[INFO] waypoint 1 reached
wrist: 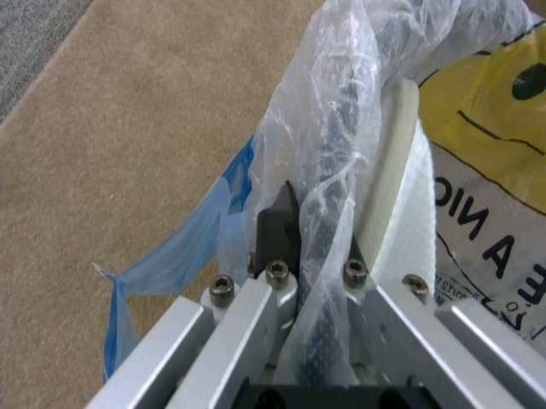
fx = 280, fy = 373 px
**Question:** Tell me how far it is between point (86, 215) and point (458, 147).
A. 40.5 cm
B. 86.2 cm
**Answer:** A. 40.5 cm

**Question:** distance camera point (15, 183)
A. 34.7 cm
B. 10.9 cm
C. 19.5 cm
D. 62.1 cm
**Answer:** A. 34.7 cm

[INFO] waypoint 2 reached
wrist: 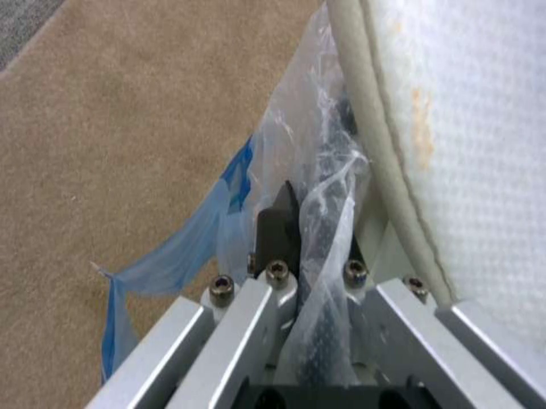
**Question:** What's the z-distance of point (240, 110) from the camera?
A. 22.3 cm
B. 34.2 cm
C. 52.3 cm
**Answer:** C. 52.3 cm

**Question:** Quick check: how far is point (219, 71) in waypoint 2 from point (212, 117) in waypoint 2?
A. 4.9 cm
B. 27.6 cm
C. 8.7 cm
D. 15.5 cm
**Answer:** C. 8.7 cm

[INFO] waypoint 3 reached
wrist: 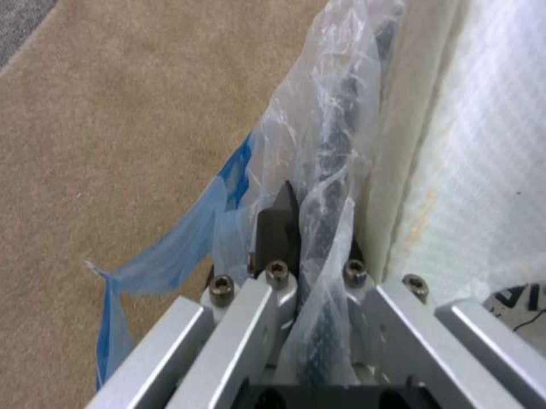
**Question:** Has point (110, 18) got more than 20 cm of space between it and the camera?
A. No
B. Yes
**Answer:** B. Yes

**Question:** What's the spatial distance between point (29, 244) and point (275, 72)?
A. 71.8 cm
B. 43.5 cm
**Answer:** B. 43.5 cm

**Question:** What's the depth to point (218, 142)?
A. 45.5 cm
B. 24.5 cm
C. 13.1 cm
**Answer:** A. 45.5 cm

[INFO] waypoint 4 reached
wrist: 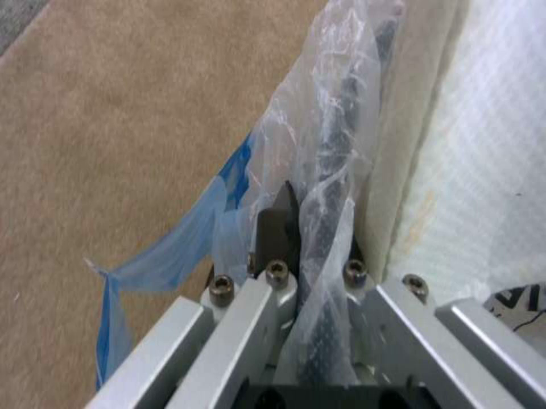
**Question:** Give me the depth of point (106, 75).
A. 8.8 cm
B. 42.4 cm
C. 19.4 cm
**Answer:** B. 42.4 cm

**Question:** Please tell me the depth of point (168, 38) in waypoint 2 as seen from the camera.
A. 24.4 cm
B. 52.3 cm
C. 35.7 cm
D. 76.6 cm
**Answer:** B. 52.3 cm

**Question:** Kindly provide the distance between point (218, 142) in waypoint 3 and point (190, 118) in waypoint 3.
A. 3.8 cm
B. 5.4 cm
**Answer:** B. 5.4 cm

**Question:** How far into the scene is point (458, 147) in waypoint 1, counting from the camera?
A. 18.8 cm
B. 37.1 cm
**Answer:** A. 18.8 cm

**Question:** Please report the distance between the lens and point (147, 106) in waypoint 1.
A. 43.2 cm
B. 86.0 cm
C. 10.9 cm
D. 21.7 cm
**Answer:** A. 43.2 cm

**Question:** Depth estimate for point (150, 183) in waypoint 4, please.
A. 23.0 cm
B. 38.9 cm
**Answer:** B. 38.9 cm

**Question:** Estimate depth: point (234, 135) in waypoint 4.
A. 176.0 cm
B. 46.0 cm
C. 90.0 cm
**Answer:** B. 46.0 cm

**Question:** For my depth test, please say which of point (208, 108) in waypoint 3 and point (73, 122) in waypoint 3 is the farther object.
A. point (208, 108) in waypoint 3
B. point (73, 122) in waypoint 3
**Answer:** A. point (208, 108) in waypoint 3

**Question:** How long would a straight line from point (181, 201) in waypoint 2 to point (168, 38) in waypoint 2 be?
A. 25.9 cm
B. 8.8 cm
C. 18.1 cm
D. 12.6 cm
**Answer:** A. 25.9 cm

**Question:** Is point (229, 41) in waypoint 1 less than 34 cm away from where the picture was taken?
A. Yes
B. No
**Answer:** B. No

